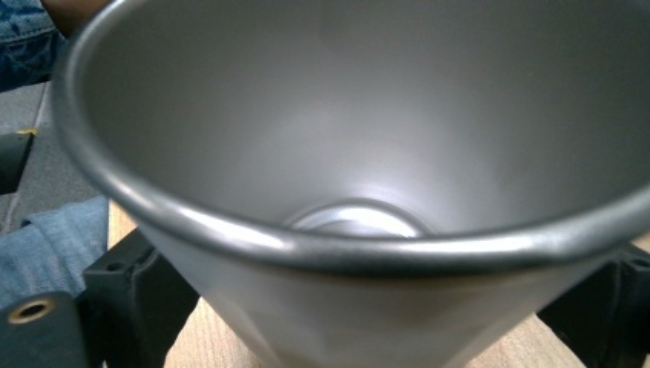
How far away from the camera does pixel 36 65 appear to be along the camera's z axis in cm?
26.4

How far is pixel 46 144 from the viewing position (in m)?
1.122

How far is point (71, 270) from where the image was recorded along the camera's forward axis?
0.752 ft

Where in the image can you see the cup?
[361,154]

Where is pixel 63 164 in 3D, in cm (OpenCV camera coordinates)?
(-83.4, -6.0, 105.8)

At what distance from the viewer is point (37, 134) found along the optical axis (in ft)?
3.804

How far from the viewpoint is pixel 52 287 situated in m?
0.222

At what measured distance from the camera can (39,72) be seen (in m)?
0.271

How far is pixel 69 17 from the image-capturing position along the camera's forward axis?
253mm

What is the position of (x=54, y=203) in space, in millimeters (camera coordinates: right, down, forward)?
(-783, 57, 959)

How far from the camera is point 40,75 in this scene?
0.274m
